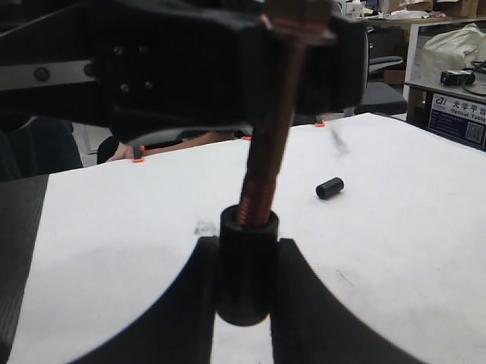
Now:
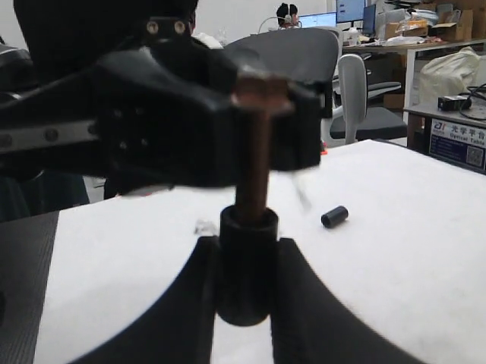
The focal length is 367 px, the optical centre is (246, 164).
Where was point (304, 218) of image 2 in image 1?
[298, 187]
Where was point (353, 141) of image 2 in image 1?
[351, 114]
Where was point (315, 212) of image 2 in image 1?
[309, 183]
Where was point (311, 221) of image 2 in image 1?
[305, 192]
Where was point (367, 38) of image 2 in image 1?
[371, 10]
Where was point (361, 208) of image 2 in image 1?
[357, 180]
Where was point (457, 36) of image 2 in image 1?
[462, 11]
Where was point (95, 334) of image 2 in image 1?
[83, 296]
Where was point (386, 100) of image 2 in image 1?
[387, 76]
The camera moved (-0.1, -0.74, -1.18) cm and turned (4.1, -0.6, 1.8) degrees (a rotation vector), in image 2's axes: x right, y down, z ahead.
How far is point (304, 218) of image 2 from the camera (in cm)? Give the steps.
In image 1: (298, 187)
Lens distortion: small
With the camera's turn undone = (298, 187) rotated by (-4.1, 0.6, -1.8) degrees = (303, 212)
Shift in y = 212 - 218 = -6 px, too small to triangulate
Estimated depth ~ 48.0 cm
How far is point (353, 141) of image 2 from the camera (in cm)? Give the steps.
In image 1: (351, 114)
Lens distortion: small
With the camera's turn undone = (351, 114) rotated by (-4.1, 0.6, -1.8) degrees = (353, 137)
Shift in y = 137 - 141 = -4 px, too small to triangulate
Estimated depth ~ 121.6 cm
